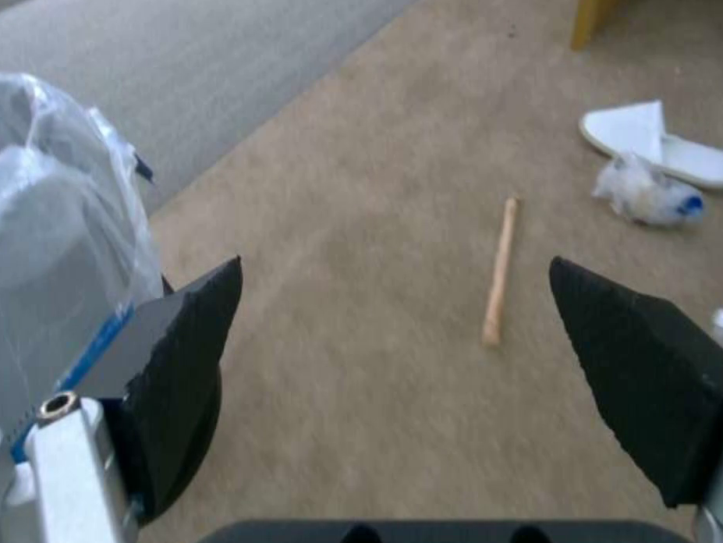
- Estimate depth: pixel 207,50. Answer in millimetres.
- 1377 millimetres
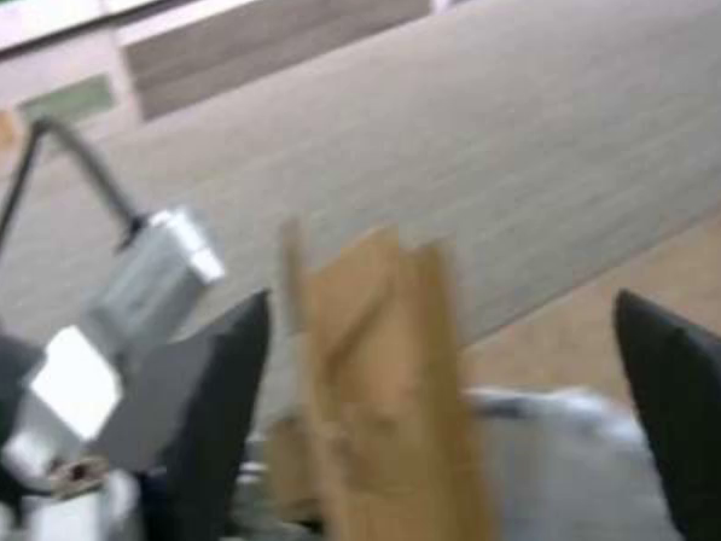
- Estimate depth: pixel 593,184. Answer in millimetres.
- 1230 millimetres
